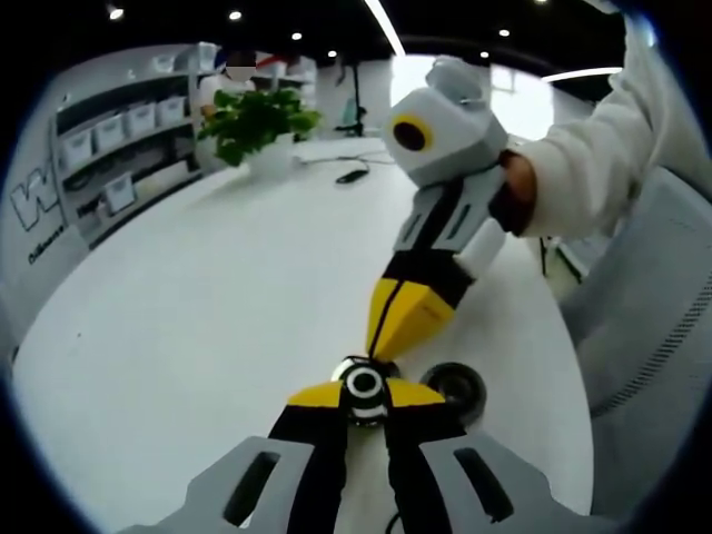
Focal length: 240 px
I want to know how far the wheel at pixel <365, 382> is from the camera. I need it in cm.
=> approximately 12.7 cm
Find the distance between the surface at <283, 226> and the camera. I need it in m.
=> approximately 0.337 m
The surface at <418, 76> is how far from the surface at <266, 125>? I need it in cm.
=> approximately 495.2 cm
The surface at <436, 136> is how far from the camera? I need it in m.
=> approximately 0.121 m
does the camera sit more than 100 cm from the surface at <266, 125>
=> no
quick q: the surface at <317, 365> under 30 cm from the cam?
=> yes
